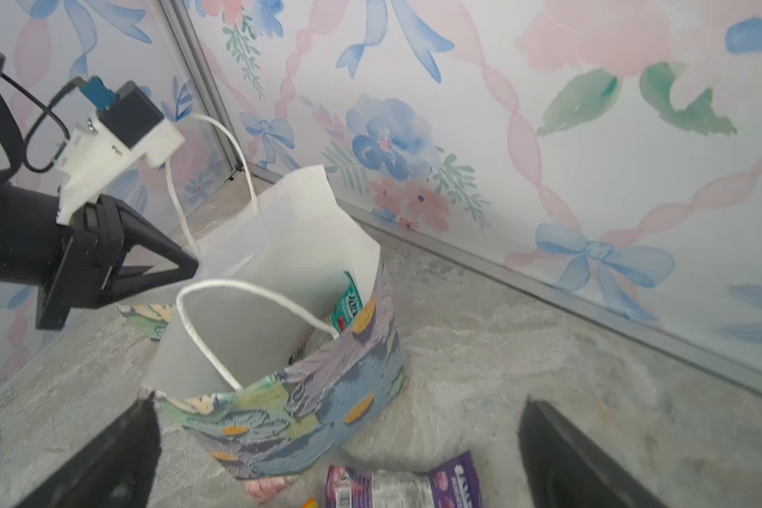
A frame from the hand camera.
The gap between the jaw tips and the purple foil packet at pixel column 383, row 506 is about 35.4 cm.
